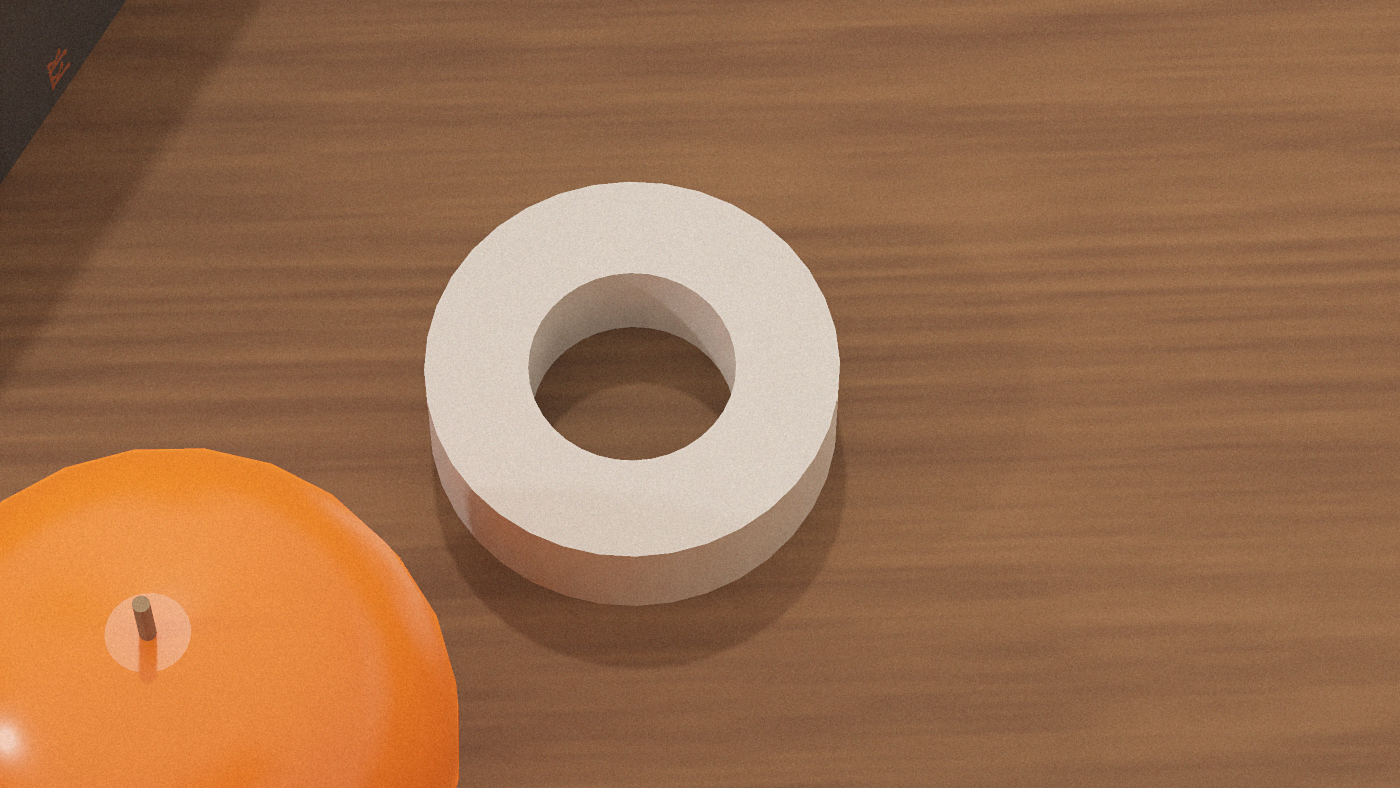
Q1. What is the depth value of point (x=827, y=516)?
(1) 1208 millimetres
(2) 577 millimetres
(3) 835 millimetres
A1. 3

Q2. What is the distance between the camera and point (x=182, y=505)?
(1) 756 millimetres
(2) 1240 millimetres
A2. 1

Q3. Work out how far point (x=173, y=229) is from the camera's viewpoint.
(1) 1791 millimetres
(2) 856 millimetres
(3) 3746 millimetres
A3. 2

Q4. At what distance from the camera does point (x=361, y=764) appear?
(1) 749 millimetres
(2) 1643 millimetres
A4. 1

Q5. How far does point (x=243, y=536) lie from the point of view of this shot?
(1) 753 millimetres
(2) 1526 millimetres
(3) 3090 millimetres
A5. 1

